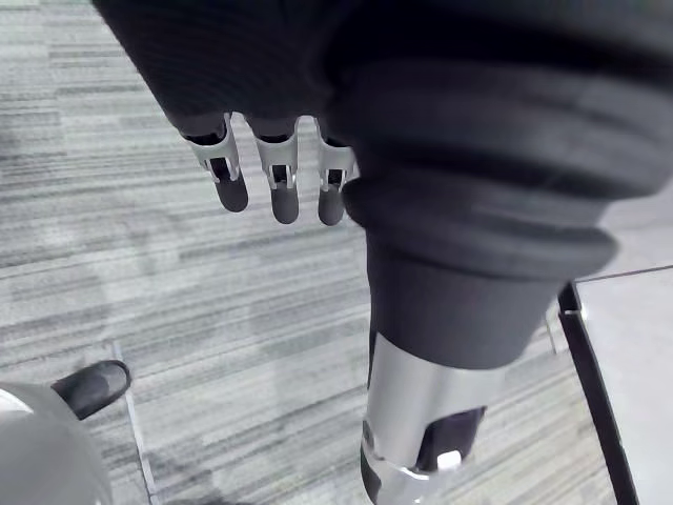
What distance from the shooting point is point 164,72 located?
0.211 ft

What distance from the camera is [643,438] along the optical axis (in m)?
0.78

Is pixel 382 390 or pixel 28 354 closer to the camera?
pixel 382 390

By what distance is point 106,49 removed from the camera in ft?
1.99

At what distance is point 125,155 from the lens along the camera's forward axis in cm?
58.2

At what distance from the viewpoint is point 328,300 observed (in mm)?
670

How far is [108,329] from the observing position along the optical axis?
1.704 ft

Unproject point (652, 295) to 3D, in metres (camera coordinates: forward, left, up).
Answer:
(0.704, -0.699, -0.071)

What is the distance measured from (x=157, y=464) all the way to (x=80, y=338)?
238 millimetres

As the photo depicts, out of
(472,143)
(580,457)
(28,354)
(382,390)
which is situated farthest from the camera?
(580,457)

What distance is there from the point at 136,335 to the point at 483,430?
77.2cm

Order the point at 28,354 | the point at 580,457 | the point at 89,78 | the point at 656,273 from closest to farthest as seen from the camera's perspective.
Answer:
the point at 28,354 → the point at 89,78 → the point at 656,273 → the point at 580,457

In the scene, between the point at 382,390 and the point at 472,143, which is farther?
the point at 382,390

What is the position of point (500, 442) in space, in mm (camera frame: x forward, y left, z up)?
(767, -381, -435)

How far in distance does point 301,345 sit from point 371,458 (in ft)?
1.87

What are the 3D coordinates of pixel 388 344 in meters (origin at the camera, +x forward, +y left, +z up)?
(0.062, -0.009, -0.016)

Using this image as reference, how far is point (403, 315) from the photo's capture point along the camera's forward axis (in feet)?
0.19

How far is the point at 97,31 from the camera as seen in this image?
0.61 m

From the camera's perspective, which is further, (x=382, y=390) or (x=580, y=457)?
(x=580, y=457)

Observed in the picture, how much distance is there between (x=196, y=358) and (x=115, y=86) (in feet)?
1.75

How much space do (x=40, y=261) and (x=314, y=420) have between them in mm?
540

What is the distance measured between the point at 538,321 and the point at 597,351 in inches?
40.43

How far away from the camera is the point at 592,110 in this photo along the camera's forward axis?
0.04m
